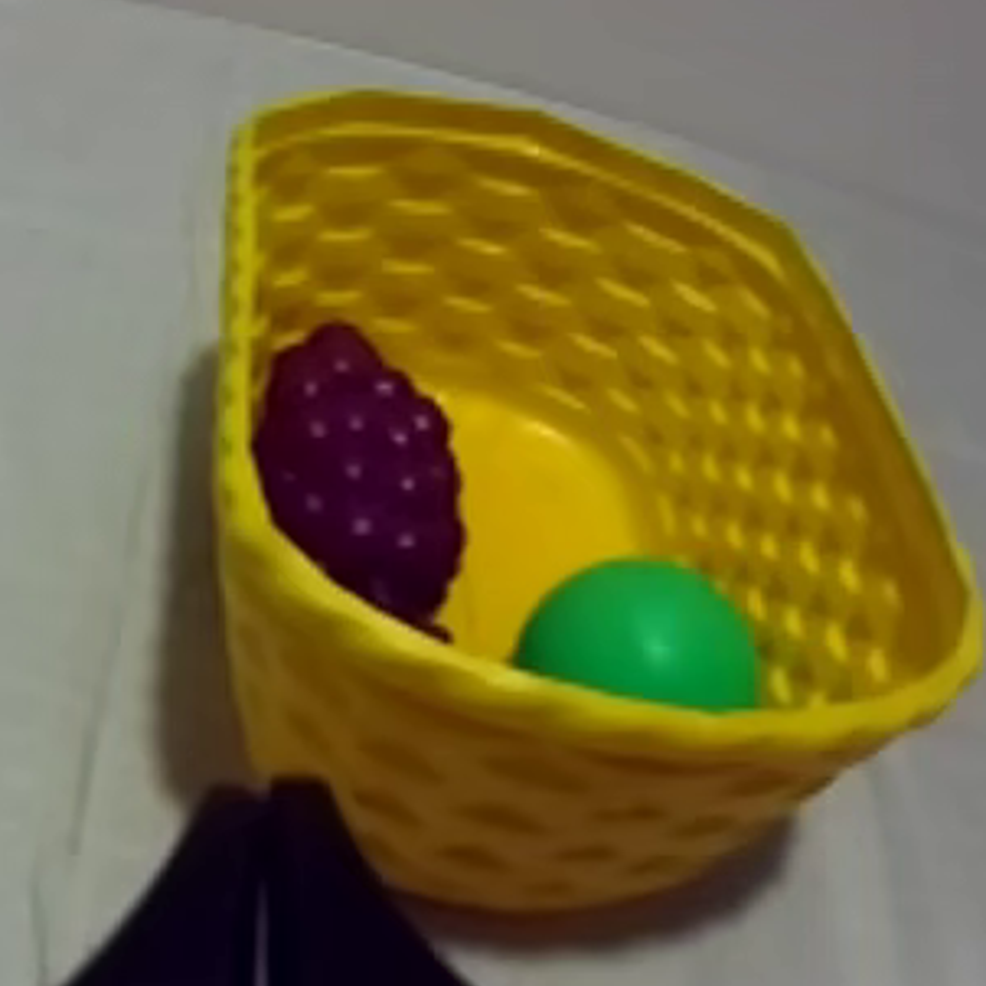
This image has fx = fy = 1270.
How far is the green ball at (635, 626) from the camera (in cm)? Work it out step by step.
Real size ≈ 5.9 cm
Opposite edges: (537, 610), (759, 647)
Size in the image = √((759 - 537)² + (647 - 610)²) = 225 px
Distance = focal length × real size / size in the image = 1270 × 5.9 / 225 = 33.3 cm
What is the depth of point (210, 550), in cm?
36.0
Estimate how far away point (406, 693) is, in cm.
21.9
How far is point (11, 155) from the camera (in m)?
0.472
